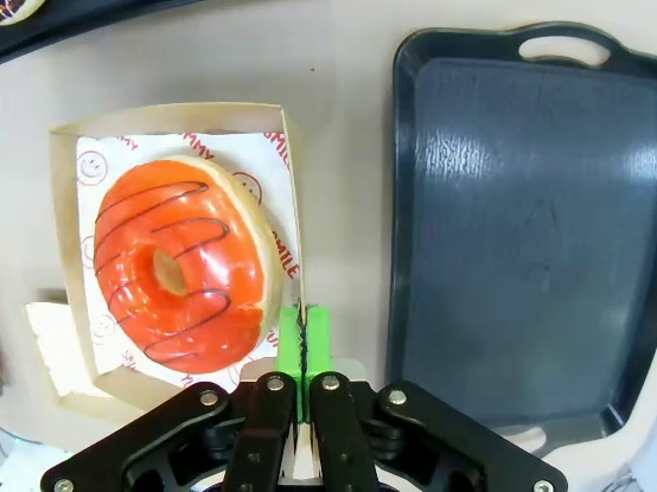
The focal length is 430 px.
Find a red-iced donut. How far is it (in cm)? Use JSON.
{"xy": [167, 208], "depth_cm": 16.1}
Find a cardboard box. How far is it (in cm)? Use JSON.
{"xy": [131, 385], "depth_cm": 21.1}
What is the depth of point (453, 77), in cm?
30.4
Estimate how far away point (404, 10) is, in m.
0.299
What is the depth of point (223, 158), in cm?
17.4
